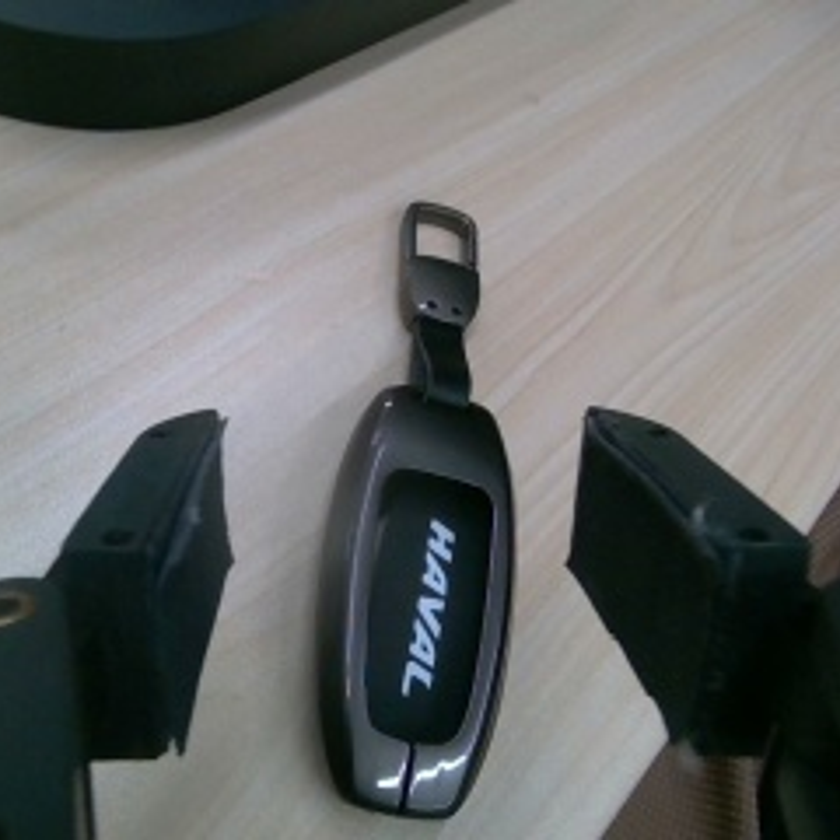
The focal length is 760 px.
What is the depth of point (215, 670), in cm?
15.5
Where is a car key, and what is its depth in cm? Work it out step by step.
Location: (418, 540)
Edges: (334, 500), (511, 520)
Size in the image = √((511 − 334)² + (520 − 500)²) = 178 px
Real size ≈ 3.9 cm
Distance from the camera = focal length × real size / size in the image = 760 × 3.9 / 178 = 16.7 cm
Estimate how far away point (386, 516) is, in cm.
16.0
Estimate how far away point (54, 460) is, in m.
0.164
